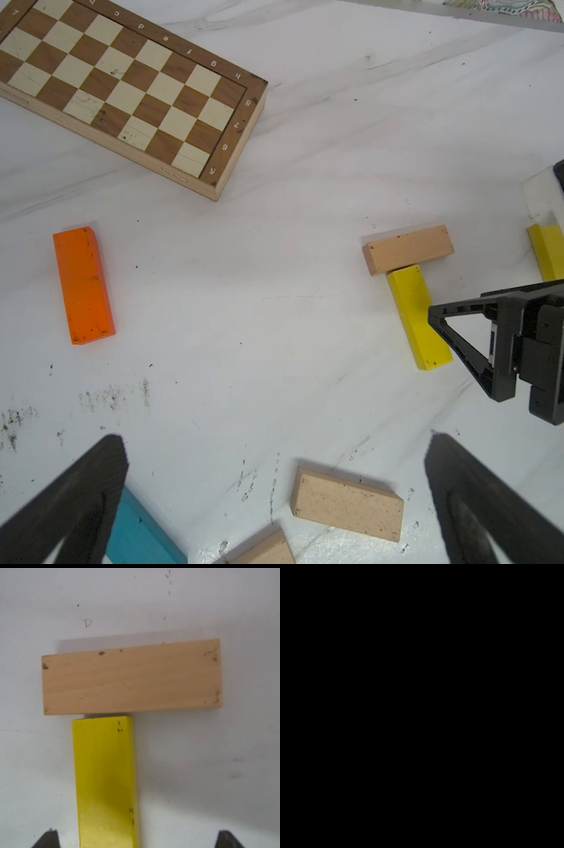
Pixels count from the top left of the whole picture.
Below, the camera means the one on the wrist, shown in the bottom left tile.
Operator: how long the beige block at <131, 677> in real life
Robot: 8.8 centimeters
